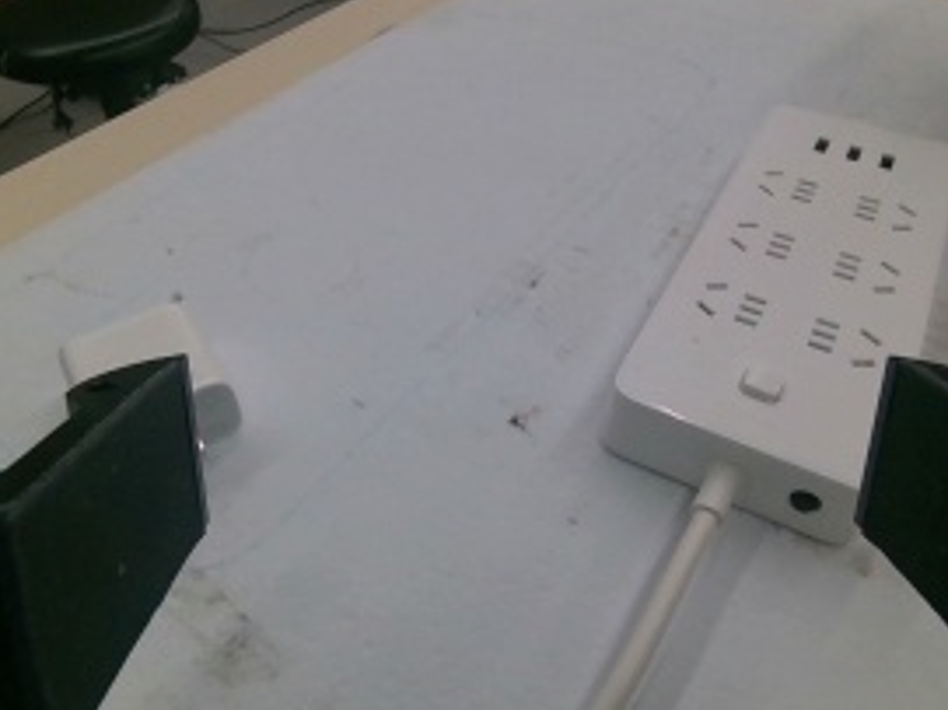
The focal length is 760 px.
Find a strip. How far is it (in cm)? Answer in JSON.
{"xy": [795, 295], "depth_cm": 27.2}
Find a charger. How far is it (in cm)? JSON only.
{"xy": [138, 337], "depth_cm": 27.0}
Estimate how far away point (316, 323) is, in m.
0.31
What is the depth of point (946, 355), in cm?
29.2
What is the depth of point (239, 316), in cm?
30.9
